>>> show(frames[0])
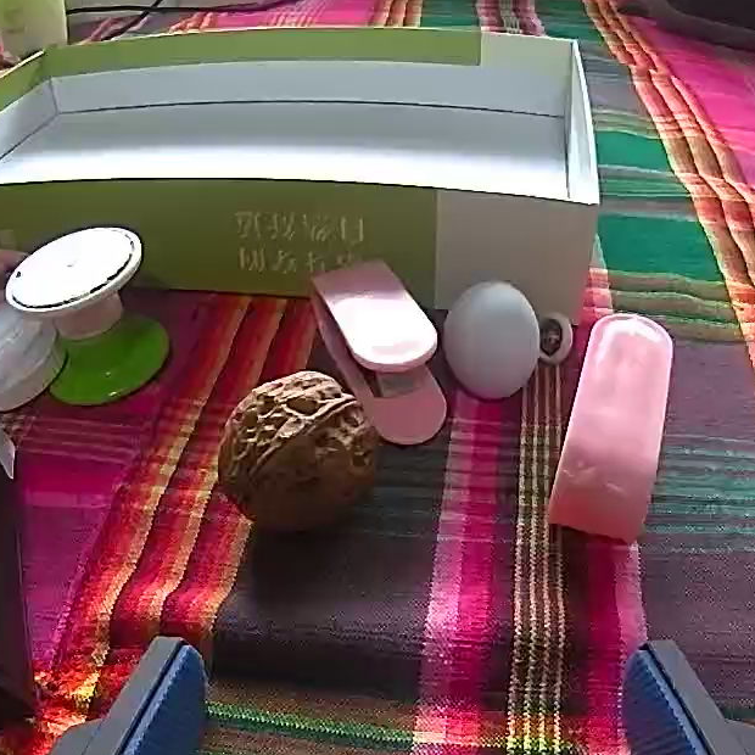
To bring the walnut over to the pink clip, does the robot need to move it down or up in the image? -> up
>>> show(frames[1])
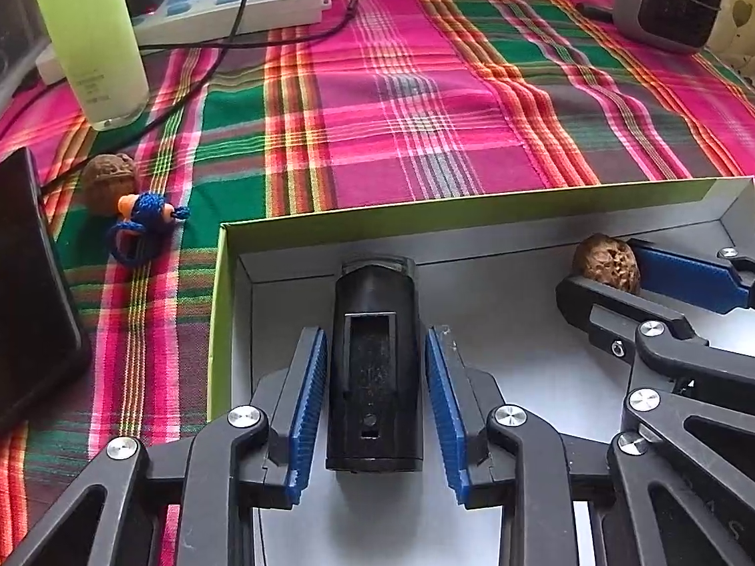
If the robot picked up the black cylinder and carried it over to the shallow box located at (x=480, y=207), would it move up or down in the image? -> up
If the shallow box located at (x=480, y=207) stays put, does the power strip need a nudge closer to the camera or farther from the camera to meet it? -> closer
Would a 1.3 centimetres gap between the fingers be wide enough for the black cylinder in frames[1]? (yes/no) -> no
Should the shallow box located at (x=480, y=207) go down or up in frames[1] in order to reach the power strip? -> up
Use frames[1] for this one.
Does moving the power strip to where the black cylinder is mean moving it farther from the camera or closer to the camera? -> closer
